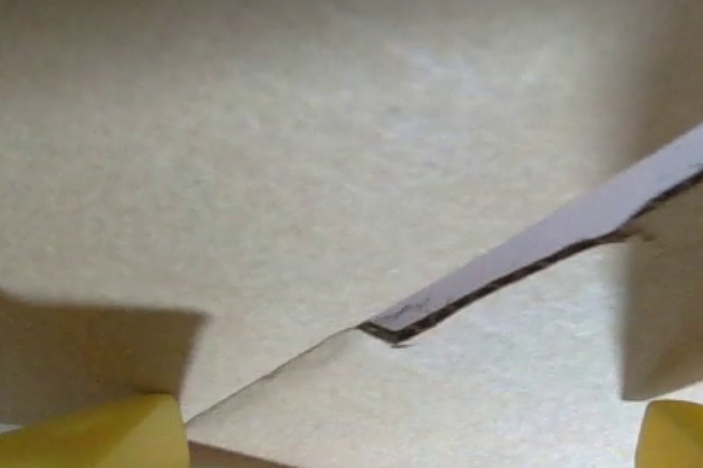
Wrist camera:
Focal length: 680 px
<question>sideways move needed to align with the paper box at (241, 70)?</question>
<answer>1.5 cm left</answer>
